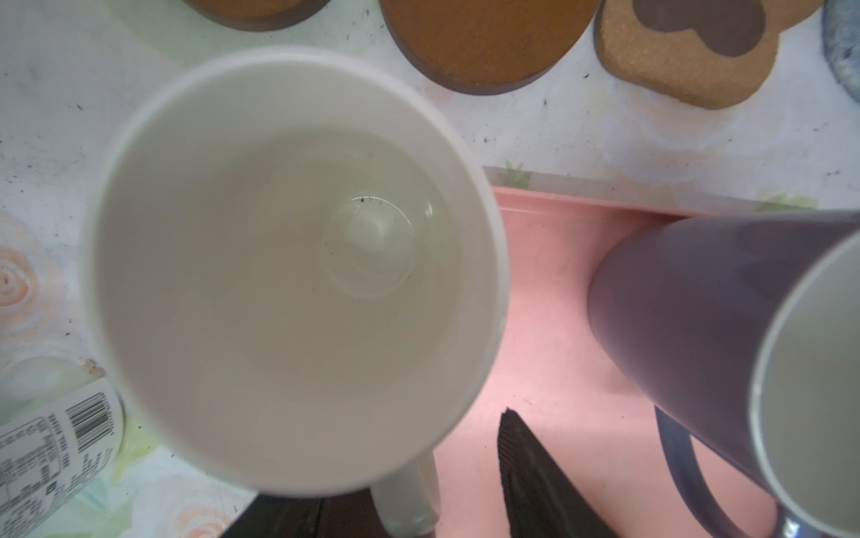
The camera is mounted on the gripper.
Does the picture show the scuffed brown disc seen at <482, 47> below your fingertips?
no
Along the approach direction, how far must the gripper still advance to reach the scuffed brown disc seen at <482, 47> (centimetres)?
11 centimeters
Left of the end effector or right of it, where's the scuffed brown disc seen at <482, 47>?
right
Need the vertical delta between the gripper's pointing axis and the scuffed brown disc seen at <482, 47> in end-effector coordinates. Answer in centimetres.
up by 11 centimeters
